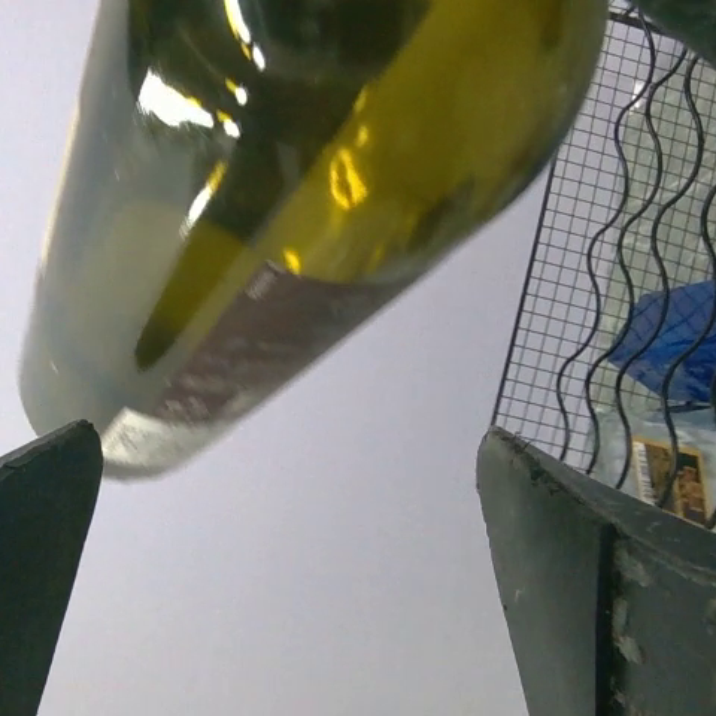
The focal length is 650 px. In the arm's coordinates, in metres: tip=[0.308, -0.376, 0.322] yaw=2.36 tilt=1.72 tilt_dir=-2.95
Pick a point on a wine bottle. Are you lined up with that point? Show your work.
Wine bottle: pixel (309, 134)
Where the gripper would land if it went straight down: (288, 437)
Gap right in the picture ≈ 0.062 m
Gap up in the picture ≈ -0.054 m (as if seen from straight overhead; perspective puts the point's pixel above the landing spot)
Picture right, in the arm's axes = (cos(yaw), sin(yaw)) = (cos(2.36), sin(2.36)) = (-0.710, 0.704)
Picture up, in the arm's axes = (-sin(yaw), cos(yaw)) = (-0.704, -0.710)
Move = gap right · picture right + gap up · picture up = 0.062 · (-0.710, 0.704) + (-0.054) · (-0.704, -0.710) = (-0.006, 0.082) m
New position = tip + move = (0.308, -0.376) + (-0.006, 0.082) = (0.302, -0.294) m
Length of the move = √((-0.006)² + 0.082²) = 0.082 m
Lined up (within 0.02 m)? 0.082 ≥ 0.02, so no
